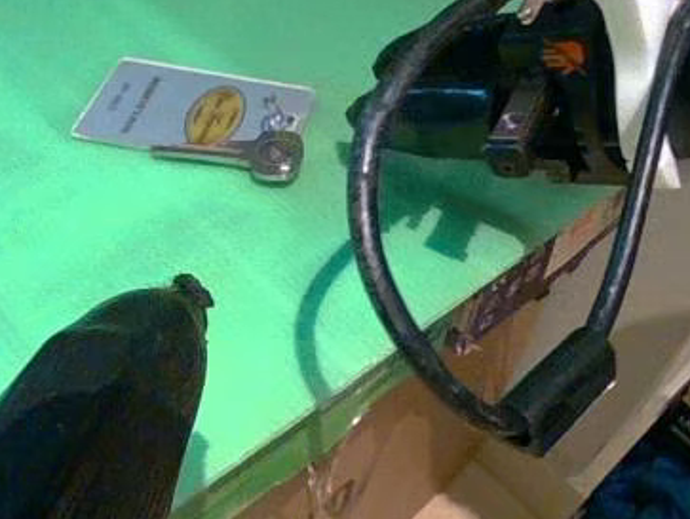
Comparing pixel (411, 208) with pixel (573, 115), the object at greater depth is pixel (411, 208).
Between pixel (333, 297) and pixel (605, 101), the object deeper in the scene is pixel (333, 297).
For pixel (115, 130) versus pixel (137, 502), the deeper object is pixel (115, 130).
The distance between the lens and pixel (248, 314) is 256 millimetres.
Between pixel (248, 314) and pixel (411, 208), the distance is 79 millimetres.
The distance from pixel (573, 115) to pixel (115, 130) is 178 millimetres.
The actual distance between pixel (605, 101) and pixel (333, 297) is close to 110 millimetres.
